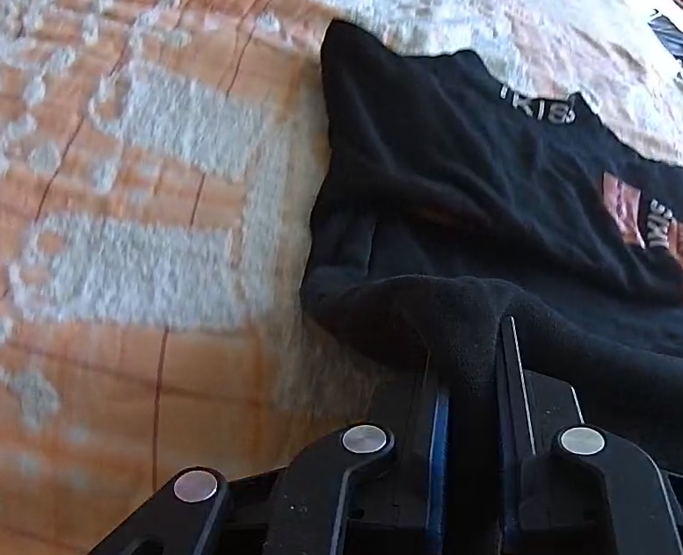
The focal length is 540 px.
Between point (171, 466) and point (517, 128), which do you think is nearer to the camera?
point (171, 466)

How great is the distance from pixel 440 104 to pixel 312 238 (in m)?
0.146

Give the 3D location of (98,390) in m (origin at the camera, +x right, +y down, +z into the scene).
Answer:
(-0.099, 0.047, 0.200)

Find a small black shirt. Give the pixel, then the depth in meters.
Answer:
(497, 191), 0.332 meters

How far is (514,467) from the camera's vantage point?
0.242 feet

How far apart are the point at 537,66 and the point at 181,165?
0.439 metres

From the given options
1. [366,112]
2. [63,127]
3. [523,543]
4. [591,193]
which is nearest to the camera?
[523,543]

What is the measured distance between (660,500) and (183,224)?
0.251 meters

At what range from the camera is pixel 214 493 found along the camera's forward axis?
2.86 inches

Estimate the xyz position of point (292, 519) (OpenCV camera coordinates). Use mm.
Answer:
(-8, 32, 66)

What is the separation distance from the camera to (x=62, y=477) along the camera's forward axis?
0.581 feet

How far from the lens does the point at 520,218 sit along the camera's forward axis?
0.320 m

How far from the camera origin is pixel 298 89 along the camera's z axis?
14.20 inches

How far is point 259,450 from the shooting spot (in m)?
0.212

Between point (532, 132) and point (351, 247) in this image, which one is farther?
point (532, 132)

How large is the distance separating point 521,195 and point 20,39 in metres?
0.359

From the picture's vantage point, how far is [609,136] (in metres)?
0.483

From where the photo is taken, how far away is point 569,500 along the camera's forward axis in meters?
0.066
